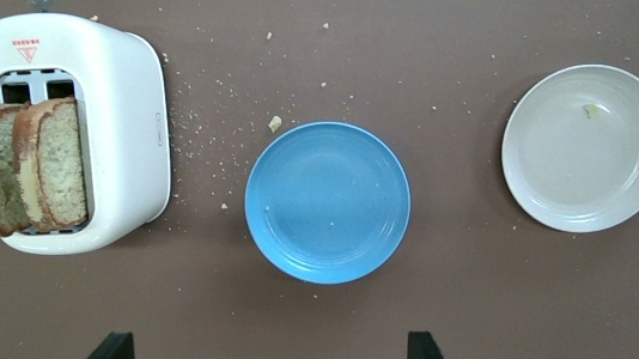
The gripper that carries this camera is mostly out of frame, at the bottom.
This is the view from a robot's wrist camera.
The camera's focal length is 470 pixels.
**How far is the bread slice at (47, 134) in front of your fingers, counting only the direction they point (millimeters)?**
207

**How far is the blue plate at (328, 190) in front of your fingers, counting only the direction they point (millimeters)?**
407

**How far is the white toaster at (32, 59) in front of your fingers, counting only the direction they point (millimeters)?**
255

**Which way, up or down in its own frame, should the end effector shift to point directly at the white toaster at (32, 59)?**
up

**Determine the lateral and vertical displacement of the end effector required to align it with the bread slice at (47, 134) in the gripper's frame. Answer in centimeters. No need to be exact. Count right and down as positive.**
[-19, -7]

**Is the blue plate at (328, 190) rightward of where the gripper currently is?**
Yes.

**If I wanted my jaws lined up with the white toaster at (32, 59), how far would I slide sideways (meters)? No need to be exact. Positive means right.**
-0.23

